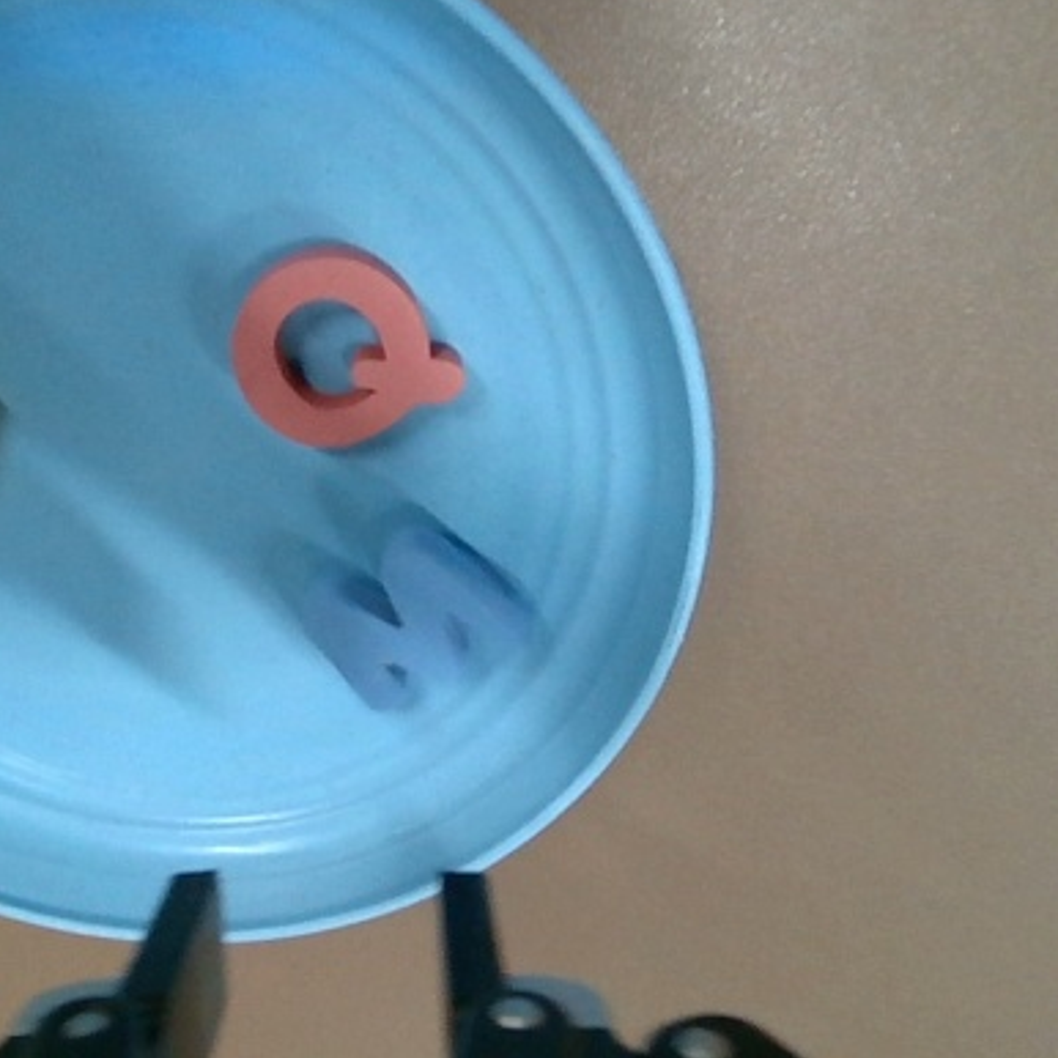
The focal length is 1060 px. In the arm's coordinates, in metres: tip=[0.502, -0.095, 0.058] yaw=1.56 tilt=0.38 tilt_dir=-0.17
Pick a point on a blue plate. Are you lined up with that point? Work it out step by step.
Blue plate: at (23, 121)
Spot straight below the gripper: (358, 701)
Gap right in the picture ≈ -0.049 m
Gap up in the picture ≈ 0.110 m
Picture right, in the arm's axes = (cos(yaw), sin(yaw)) = (cos(1.56), sin(1.56)) = (0.011, 1.000)
Picture up, in the arm's axes = (-sin(yaw), cos(yaw)) = (-1.000, 0.011)
Move = gap right × picture right + gap up × picture up = -0.049 × (0.011, 1.000) + 0.110 × (-1.000, 0.011) = (-0.111, -0.048) m
New position = tip + move = (0.502, -0.095) + (-0.111, -0.048) = (0.391, -0.143) m
Length of the move = √((-0.111)² + (-0.048)²) = 0.121 m
Lined up (within 0.02 m)? 0.121 ≥ 0.02, so no
